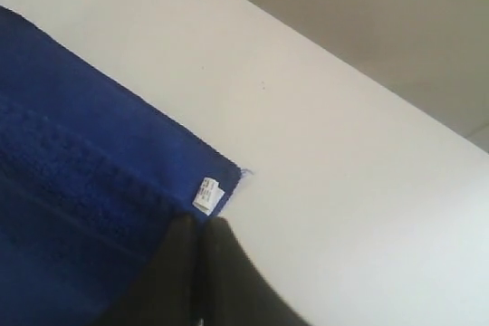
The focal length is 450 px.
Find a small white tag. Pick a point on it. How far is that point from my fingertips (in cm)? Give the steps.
Where the fingertips would meet: at (196, 250), depth ≈ 12.0 cm
Small white tag: at (208, 193), depth ≈ 36.4 cm
Forward = object depth - fingertip depth = 36.4 - 12.0 = 24.4 cm
Right of the fingertips ≈ 0.9 cm
Down from the fingertips ≈ 1.8 cm
Straight-line distance = √(forward² + right² + down²) = √(24.4² + 0.9² + 1.8²) = 24.5 cm
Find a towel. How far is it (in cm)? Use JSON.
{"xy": [26, 206], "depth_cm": 31.4}
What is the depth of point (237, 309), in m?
0.075
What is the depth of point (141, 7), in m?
0.455
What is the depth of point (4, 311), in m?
0.279
